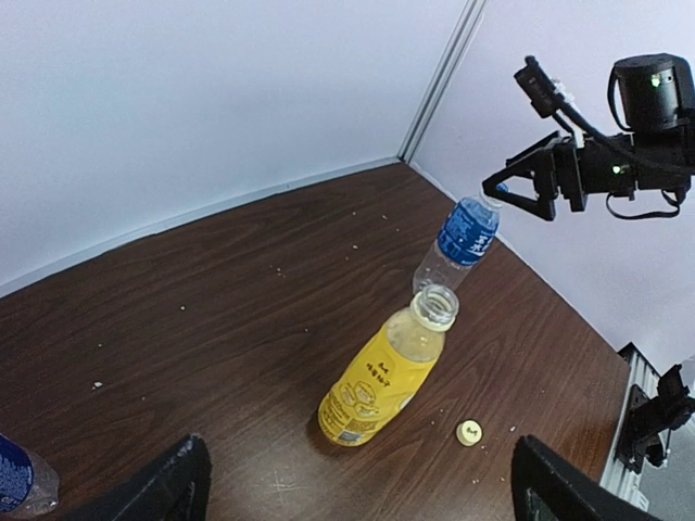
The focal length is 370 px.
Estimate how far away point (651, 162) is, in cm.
23.9
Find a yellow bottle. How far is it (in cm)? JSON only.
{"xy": [392, 366], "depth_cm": 25.4}
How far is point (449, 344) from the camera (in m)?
0.50
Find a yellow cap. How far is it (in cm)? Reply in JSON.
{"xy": [469, 433], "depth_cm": 40.0}
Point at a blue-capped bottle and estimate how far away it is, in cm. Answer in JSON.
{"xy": [464, 239], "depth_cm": 44.1}
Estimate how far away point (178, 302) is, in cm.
40.7
